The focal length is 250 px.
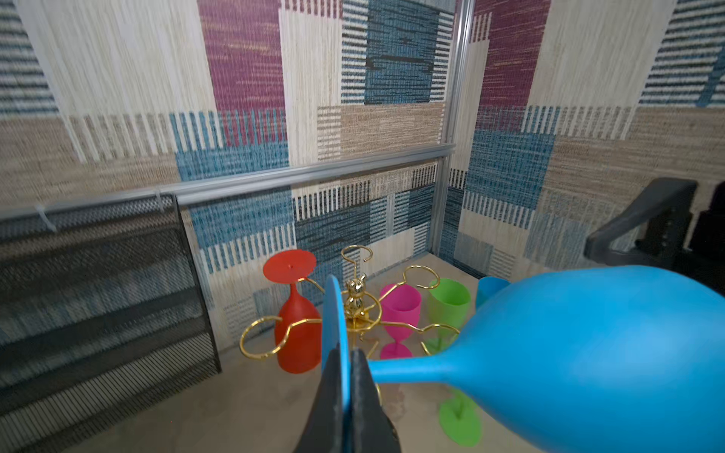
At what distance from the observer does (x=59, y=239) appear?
14.52 inches

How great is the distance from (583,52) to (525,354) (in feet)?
2.469

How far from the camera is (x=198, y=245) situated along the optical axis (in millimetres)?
529

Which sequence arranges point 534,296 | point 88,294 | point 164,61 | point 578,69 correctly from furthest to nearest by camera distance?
point 578,69 > point 88,294 > point 164,61 > point 534,296

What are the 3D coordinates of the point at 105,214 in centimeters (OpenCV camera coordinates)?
(-37.1, -0.6, 38.9)

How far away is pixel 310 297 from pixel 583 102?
2.664ft

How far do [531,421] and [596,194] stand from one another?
0.732 meters

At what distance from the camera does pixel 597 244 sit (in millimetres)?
168

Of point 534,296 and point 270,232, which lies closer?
point 534,296

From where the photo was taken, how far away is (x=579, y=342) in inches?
3.51

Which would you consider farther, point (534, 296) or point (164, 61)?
point (164, 61)

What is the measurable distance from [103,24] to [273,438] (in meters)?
0.656

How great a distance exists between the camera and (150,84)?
0.399 m

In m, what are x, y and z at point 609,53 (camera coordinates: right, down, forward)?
(0.542, -0.319, 0.524)

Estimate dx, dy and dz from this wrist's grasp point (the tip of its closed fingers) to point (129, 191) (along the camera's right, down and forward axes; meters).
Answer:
(-0.351, -0.091, 0.315)

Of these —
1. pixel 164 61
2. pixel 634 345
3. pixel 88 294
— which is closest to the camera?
pixel 634 345

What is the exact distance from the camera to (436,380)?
0.356 feet

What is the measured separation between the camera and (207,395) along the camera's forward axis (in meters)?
0.517

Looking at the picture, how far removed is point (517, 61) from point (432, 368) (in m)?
0.815

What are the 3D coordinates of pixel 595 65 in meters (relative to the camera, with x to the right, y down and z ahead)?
(0.533, -0.308, 0.544)

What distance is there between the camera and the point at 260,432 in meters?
0.457

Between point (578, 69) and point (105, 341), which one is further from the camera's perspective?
point (578, 69)

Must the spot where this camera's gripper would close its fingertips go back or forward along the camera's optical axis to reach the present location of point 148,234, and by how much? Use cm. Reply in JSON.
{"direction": "forward", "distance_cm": 33.6}

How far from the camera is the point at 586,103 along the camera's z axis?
57.1cm

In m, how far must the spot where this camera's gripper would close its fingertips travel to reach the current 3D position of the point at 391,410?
0.497

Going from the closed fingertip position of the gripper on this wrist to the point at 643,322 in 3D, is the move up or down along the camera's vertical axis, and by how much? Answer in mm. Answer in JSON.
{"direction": "up", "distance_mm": 18}

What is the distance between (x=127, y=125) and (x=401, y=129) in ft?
2.041
